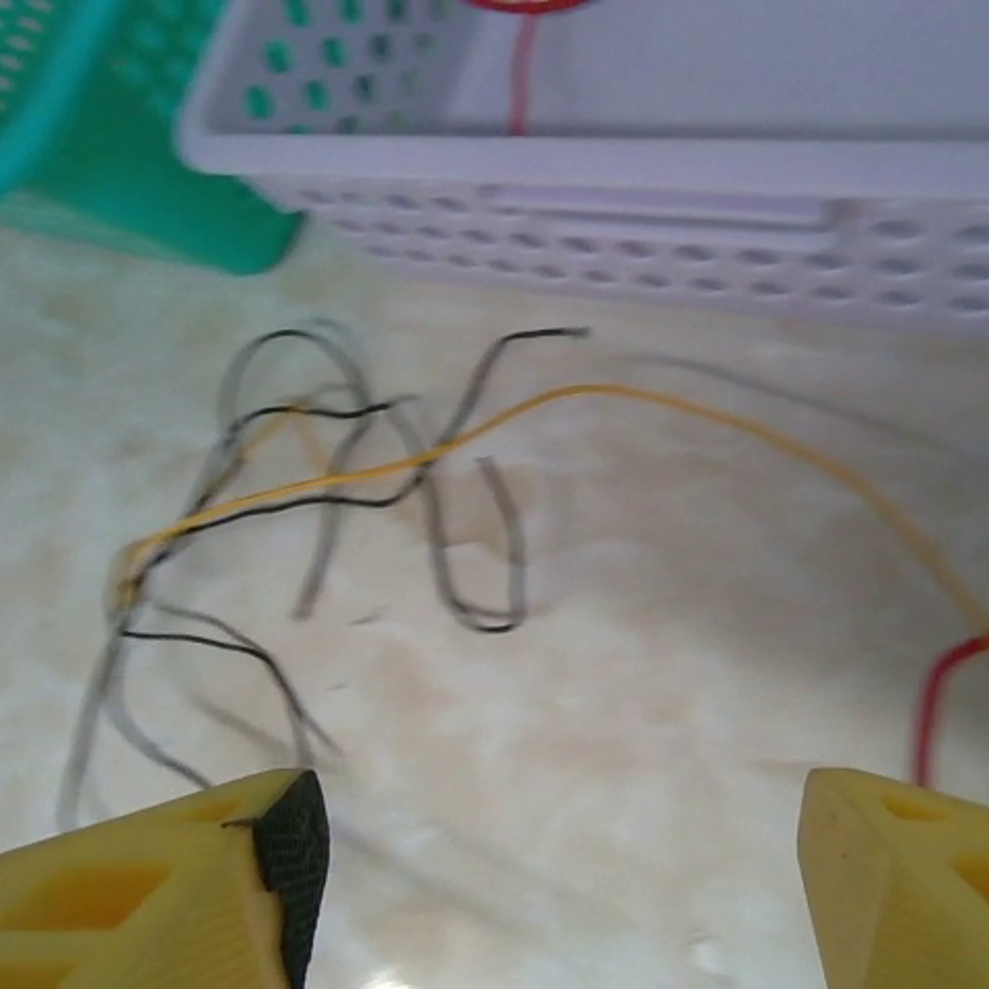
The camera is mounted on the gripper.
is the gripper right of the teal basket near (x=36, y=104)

yes

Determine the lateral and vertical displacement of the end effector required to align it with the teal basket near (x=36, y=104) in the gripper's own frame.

Move 4.7 inches to the left and 2.9 inches up.

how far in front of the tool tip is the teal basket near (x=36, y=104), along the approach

About 5.4 inches along the axis.

